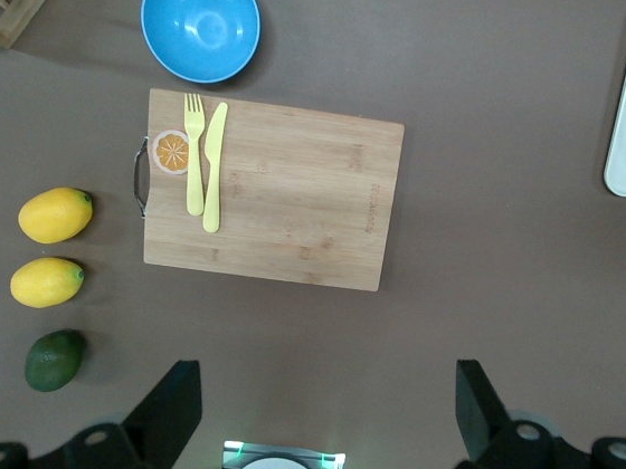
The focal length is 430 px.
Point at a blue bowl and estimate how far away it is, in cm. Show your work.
Pixel: (200, 11)
Opposite edges: (141, 20), (259, 20)
Apparent span = 259 - 141 = 118 px
Physical span ≈ 13.6 cm
Distance from the camera = focal length * physical span / apparent span = 430 * 13.6 / 118 = 49.6 cm
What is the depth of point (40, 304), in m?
0.56
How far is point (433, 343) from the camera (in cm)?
65.9
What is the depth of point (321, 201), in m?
0.59
